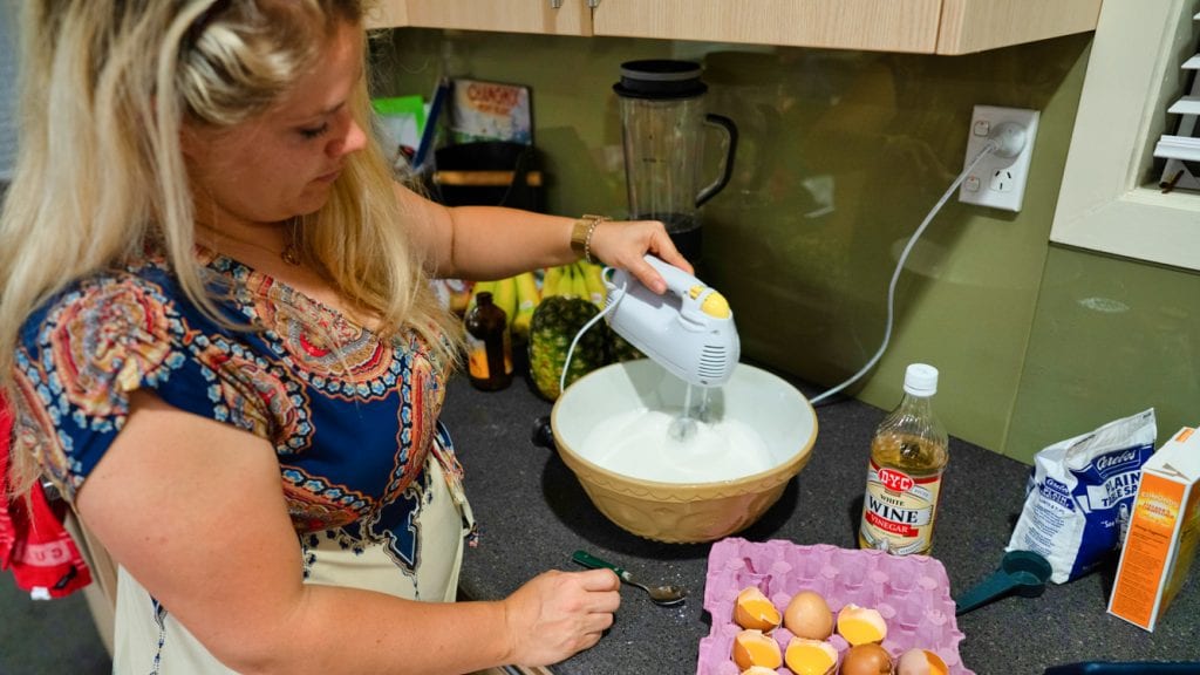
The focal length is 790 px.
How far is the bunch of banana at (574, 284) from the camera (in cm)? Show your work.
Edge pixels: (542, 281), (607, 291)
True size across the line of sight ≈ 11.2 cm
Apparent size = √((607 − 542)² + (291 − 281)²) = 66 px
Distance from the camera = focal length × true size / apparent size = 790 × 11.2 / 66 = 134.1 cm
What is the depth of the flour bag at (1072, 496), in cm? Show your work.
Edge pixels: (1123, 417), (1057, 584)
True size across the line of sight ≈ 18.9 cm
Apparent size = √((1123 − 1057)² + (584 − 417)²) = 180 px
Distance from the camera = focal length × true size / apparent size = 790 × 18.9 / 180 = 82.9 cm
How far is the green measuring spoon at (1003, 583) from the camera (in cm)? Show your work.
Edge pixels: (957, 597), (1052, 573)
True size across the line of sight ≈ 10.4 cm
Apparent size = √((1052 − 957)² + (597 − 573)²) = 98 px
Distance from the camera = focal length × true size / apparent size = 790 × 10.4 / 98 = 83.8 cm
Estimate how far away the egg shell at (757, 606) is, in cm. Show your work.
Edge pixels: (732, 616), (781, 616)
True size across the line of sight ≈ 4.7 cm
Apparent size = 781 − 732 = 49 px
Distance from the camera = focal length × true size / apparent size = 790 × 4.7 / 49 = 75.8 cm
